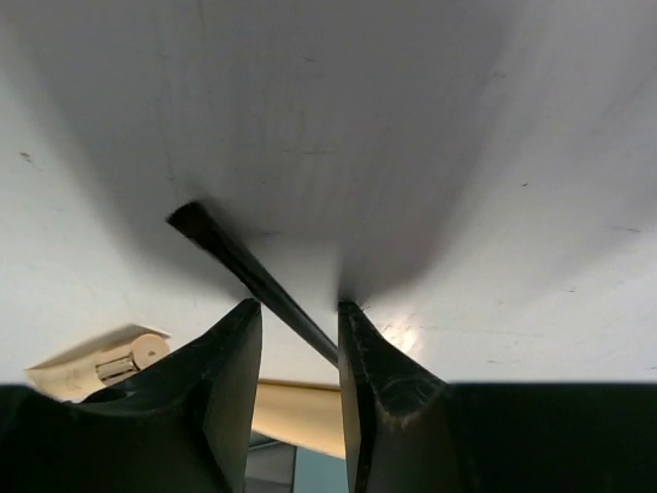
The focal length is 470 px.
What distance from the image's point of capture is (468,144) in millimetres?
82

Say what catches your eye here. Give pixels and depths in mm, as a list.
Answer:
- thin black pencil (237, 262): 121 mm

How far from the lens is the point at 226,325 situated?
0.377ft

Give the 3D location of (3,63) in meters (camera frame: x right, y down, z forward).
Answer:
(-0.051, -0.029, 0.072)

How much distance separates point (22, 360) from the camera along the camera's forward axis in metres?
0.23

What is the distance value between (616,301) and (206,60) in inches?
4.87

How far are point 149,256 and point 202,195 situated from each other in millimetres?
36

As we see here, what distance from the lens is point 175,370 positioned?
8.6 centimetres

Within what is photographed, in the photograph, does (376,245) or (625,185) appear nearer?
(625,185)

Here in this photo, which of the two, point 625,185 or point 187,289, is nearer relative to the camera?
point 625,185

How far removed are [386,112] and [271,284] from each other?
6.9 centimetres

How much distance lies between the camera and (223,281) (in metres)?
0.14

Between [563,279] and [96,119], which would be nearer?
[96,119]

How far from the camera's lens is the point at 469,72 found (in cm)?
7.0

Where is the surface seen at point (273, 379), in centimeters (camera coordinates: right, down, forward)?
(-2.7, 6.5, 22.7)

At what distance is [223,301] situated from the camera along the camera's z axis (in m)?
0.15

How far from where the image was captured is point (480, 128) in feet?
0.26

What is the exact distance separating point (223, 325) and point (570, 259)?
85mm
